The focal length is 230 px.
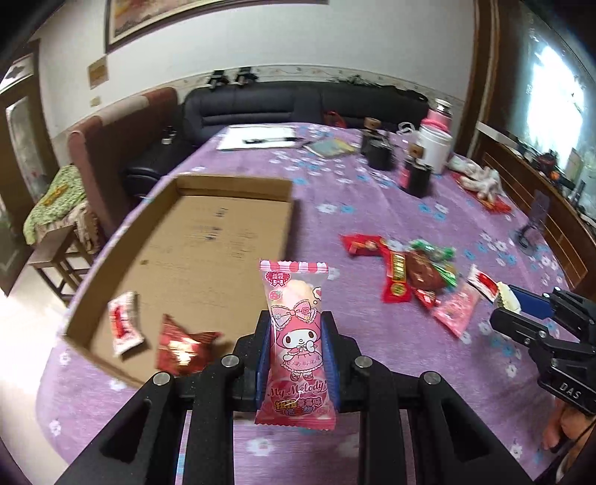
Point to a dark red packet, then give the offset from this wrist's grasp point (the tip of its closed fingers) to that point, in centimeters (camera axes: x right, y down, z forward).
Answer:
(183, 347), offset (-8.8, 3.7, 2.6)

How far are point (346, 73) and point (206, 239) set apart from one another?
65.64 inches

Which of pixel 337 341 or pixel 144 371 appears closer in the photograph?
pixel 337 341

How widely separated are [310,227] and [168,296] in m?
0.199

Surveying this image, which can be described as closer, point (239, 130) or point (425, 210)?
point (425, 210)

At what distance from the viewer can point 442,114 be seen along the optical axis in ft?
1.399

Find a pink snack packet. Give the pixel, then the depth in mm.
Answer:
(296,347), 102 mm

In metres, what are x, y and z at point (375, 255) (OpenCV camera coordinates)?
(0.101, -0.002, 0.273)

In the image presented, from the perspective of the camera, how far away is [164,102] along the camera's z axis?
45.98 inches

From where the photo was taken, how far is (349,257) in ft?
0.884

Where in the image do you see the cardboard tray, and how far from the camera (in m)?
[231,183], 0.330 m

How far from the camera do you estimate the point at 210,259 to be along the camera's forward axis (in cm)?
25.6

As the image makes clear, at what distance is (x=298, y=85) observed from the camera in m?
1.196

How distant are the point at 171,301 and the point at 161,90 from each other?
71.21 inches

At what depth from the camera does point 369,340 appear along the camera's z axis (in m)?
0.198

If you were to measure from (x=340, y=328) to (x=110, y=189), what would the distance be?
54.87 inches

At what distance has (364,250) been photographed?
0.265 metres

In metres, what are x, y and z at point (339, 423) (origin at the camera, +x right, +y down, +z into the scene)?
(0.035, 0.131, 0.144)

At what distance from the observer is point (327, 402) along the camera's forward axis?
9.0 cm

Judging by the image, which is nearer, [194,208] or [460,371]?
[460,371]
